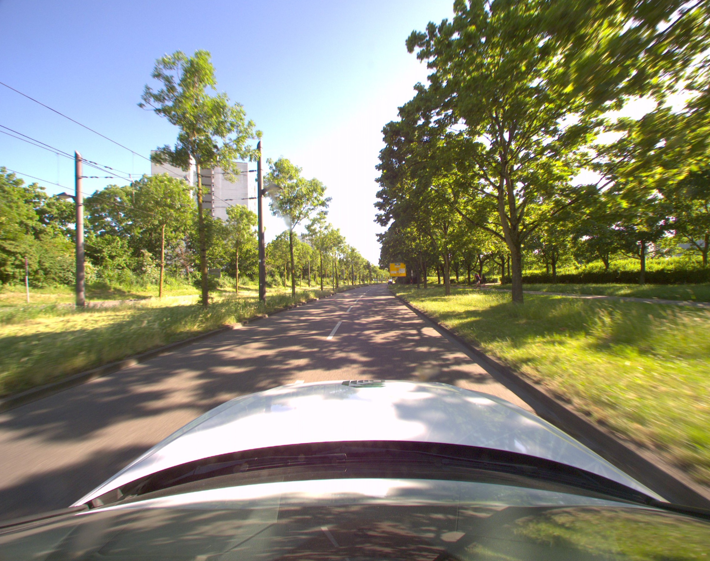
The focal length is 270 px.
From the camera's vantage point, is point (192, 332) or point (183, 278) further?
point (183, 278)

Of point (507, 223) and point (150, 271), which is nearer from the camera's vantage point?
point (507, 223)

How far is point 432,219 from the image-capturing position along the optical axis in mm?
19070

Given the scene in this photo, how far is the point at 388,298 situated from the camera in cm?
2201

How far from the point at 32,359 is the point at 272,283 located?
200 ft

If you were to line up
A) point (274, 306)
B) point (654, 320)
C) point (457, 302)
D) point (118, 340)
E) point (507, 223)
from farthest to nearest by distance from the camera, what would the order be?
point (457, 302), point (274, 306), point (507, 223), point (654, 320), point (118, 340)

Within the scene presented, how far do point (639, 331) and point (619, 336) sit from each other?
1.73 feet

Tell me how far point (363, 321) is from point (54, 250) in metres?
31.6

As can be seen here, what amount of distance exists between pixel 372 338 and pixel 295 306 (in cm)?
963

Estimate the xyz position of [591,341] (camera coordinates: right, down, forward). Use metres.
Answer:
(4.47, 1.20, 5.13)

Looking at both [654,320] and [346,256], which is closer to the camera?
[654,320]

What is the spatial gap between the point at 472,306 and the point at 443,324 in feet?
16.8

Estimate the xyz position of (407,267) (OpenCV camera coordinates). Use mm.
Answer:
(11111, -2605, 61839)

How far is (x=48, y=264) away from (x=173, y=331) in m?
26.9

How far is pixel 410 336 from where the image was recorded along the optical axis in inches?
284

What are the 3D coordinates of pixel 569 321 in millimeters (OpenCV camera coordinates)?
(5309, 1067, 6723)

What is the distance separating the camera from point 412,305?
14420mm

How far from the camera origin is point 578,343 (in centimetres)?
512

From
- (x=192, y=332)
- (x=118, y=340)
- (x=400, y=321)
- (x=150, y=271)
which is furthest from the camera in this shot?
(x=150, y=271)

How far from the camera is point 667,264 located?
25326 mm

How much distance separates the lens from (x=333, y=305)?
54.3 feet

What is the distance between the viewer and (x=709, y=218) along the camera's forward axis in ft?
72.7

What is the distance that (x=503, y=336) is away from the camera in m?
5.93
